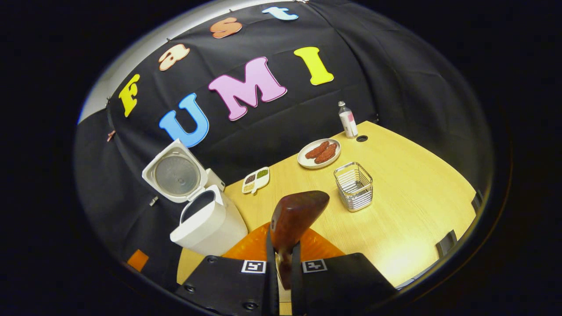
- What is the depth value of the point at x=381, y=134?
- Its depth is about 50.4 cm.
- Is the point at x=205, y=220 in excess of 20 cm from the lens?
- Yes
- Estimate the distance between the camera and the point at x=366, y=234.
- That's 23.9 cm.
